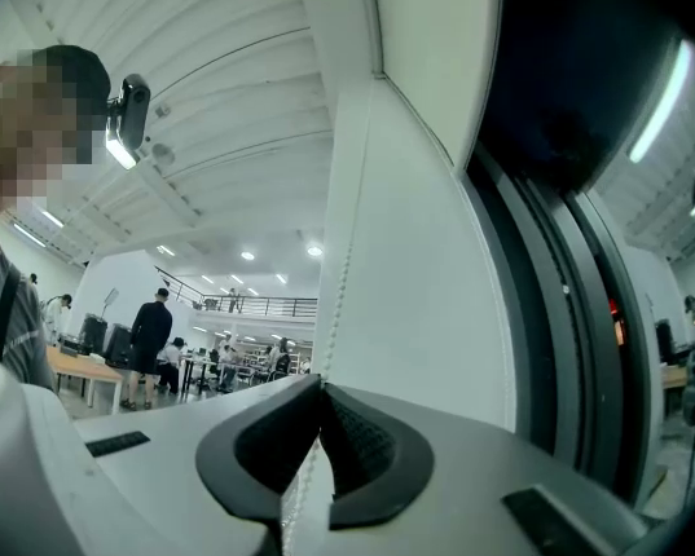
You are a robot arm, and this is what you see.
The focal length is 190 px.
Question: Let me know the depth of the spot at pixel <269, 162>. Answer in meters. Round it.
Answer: 1.4

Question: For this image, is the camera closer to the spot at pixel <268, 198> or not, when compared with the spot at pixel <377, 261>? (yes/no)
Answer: no

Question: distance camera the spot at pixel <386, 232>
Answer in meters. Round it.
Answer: 0.3

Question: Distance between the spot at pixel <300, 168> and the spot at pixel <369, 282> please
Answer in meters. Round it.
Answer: 1.5

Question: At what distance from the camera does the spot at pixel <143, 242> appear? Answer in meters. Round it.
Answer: 1.9

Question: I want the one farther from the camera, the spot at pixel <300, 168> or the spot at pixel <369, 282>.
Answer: spot at pixel <300, 168>

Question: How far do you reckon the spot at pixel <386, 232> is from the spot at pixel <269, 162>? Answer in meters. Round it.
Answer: 1.5

